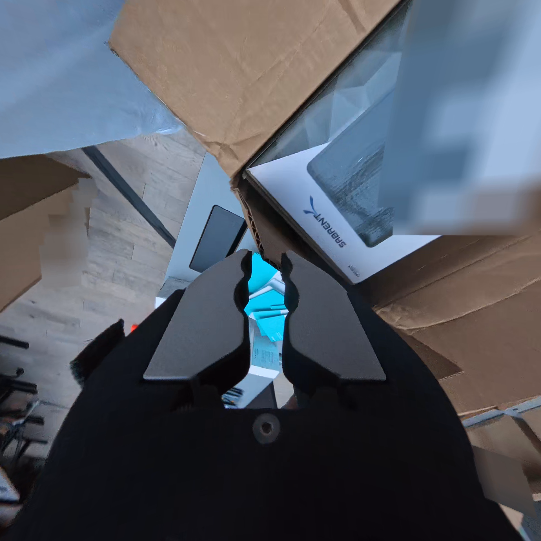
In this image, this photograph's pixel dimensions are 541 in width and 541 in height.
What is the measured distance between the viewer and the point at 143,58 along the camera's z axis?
18.6 centimetres

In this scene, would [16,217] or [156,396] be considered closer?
[156,396]

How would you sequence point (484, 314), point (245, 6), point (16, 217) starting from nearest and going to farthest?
point (245, 6) → point (484, 314) → point (16, 217)

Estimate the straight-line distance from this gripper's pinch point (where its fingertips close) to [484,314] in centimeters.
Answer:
29.1

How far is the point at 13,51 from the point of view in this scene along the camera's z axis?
196mm

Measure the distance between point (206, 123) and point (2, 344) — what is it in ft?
12.521

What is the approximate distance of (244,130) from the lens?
0.217m

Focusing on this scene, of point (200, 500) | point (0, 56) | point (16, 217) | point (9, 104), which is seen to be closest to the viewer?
point (200, 500)

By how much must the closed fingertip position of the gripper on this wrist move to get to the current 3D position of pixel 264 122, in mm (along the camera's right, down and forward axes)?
(-4, -129, 70)

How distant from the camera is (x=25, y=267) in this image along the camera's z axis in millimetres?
1226

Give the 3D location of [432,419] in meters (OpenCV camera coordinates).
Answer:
(0.039, 0.036, 0.055)

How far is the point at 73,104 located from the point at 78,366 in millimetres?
338

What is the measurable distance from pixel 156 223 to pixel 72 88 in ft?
4.871

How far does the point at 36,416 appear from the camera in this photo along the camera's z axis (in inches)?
142.86

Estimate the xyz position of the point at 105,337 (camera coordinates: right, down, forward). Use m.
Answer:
(-0.091, 0.037, 0.125)

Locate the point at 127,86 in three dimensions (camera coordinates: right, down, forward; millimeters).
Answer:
(-206, -264, 327)

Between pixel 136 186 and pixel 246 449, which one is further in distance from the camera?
pixel 136 186

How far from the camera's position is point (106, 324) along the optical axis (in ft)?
7.481

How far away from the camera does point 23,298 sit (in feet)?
6.817

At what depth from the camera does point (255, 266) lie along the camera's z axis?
71.5 cm

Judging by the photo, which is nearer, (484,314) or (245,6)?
(245,6)

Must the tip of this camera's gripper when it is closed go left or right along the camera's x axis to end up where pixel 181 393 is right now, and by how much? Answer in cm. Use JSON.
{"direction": "left", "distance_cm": 2.2}

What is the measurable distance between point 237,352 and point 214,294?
3.0 cm

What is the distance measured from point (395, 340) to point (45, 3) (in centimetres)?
36.6

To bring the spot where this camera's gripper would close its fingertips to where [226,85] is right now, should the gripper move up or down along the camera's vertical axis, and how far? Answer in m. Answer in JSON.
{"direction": "up", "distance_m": 0.150}

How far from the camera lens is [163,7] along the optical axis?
0.552 feet

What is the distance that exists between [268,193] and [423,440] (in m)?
0.268
